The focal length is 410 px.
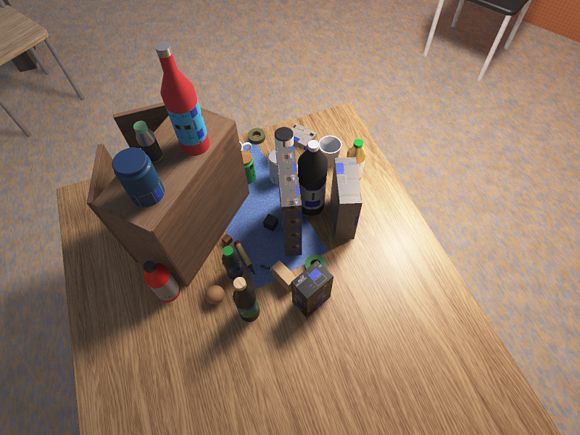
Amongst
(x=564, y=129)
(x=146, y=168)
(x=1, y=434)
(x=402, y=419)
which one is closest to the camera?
(x=146, y=168)

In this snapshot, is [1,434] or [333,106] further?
[333,106]

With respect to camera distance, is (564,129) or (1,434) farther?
(564,129)

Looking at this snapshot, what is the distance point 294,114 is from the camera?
244.3 centimetres

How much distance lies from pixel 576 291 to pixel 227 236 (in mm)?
1600

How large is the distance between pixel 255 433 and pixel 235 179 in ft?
2.344

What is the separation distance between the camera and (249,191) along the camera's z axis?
142.0 centimetres

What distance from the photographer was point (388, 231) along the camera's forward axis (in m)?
1.341

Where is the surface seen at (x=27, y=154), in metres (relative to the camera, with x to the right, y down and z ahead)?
(-1.491, -0.361, 2.342)

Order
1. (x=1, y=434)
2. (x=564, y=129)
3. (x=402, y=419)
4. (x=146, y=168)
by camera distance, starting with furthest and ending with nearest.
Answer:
(x=564, y=129), (x=1, y=434), (x=402, y=419), (x=146, y=168)

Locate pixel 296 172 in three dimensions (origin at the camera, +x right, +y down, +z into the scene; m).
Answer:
(0.017, -0.120, 1.106)

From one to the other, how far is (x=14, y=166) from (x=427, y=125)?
7.702 feet

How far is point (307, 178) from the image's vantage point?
3.945 ft

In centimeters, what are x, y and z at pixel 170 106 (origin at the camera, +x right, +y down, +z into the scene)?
(-27.0, -25.1, 92.7)

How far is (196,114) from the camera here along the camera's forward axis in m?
0.971

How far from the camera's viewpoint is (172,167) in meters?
1.053

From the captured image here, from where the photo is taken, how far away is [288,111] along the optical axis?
2.459m

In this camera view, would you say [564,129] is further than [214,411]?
Yes

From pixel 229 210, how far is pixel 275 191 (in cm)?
19.2

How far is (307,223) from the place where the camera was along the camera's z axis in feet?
4.474

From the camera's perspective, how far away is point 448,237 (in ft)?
6.561

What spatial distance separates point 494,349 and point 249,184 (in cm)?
91.3

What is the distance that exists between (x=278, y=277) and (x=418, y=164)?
132.6cm
